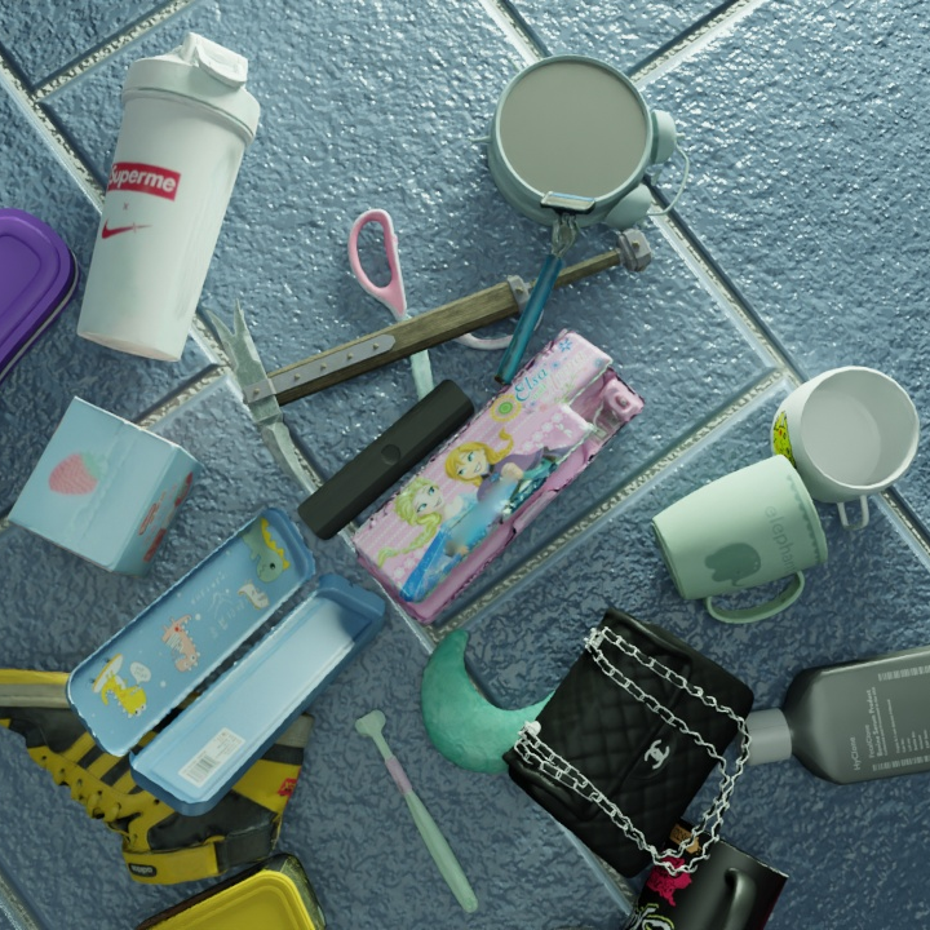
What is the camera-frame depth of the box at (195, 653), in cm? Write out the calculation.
Opposite edges: (300, 532), (98, 745)
Physical size across the view ≈ 19.1 cm
Apparent size = √((300 − 98)² + (745 − 532)²) = 294 px
Focal length ≈ 1190 px
Depth = focal length × physical size ÷ apparent size = 1190 × 19.1 ÷ 294 = 77.3 cm
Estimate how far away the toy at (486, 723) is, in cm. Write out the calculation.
Opposite edges: (435, 649), (536, 719)
Physical size across the view ≈ 8.7 cm
Apparent size = √((536 − 435)² + (719 − 649)²) = 123 px
Depth = focal length × physical size ÷ apparent size = 1190 × 8.7 ÷ 123 = 84.2 cm
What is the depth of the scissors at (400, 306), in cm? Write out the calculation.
Opposite edges: (351, 226), (432, 383)
Physical size across the view ≈ 13.1 cm
Apparent size = √((432 − 351)² + (383 − 226)²) = 177 px
Depth = focal length × physical size ÷ apparent size = 1190 × 13.1 ÷ 177 = 88.1 cm
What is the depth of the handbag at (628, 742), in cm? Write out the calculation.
Opposite edges: (692, 647), (567, 827)
Physical size across the view ≈ 14.6 cm
Apparent size = √((692 − 567)² + (827 − 647)²) = 219 px
Depth = focal length × physical size ÷ apparent size = 1190 × 14.6 ÷ 219 = 79.3 cm
